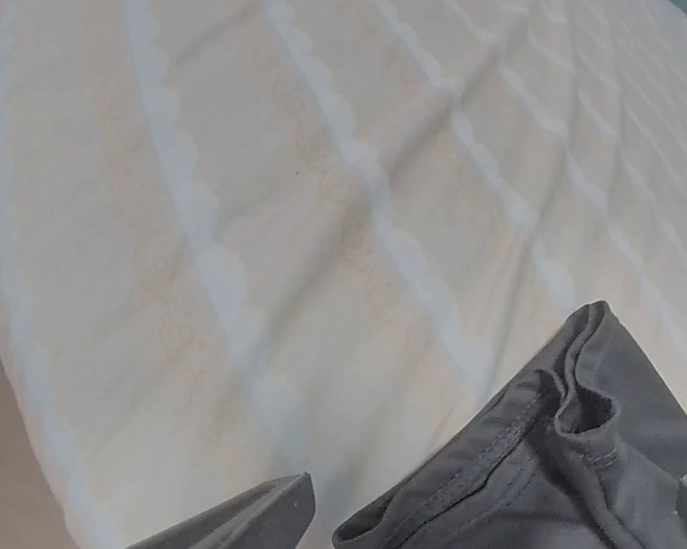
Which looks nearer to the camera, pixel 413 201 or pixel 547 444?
pixel 547 444

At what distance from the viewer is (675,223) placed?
0.247m

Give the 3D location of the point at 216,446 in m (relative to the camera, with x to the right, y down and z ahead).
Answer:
(-0.044, 0.054, 0.128)

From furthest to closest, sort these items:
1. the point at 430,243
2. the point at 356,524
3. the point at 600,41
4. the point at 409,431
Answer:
1. the point at 600,41
2. the point at 430,243
3. the point at 409,431
4. the point at 356,524

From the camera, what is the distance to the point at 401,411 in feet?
0.471

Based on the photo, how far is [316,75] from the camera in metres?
0.202

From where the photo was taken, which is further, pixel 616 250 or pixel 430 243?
pixel 616 250

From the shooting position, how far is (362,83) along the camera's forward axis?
8.20 inches

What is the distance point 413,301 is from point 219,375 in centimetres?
7.9

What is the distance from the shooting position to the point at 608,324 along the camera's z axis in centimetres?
16.1

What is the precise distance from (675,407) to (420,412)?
150 millimetres

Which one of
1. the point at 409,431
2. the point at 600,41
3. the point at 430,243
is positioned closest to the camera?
the point at 409,431

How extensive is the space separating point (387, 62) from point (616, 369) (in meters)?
0.211

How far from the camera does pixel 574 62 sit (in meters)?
0.297

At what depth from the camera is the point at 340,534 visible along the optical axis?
114 mm

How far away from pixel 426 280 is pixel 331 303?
0.043 metres

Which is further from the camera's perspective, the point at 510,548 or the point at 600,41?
the point at 600,41

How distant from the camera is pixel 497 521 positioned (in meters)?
0.119

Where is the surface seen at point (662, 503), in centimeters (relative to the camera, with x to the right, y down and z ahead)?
(13.6, 10.8, 12.2)

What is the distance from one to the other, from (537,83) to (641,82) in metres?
0.226

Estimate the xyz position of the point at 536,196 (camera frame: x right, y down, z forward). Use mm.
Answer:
(108, -47, 208)

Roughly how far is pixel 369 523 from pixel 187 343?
8.4 centimetres

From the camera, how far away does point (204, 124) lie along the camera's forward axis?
175 millimetres
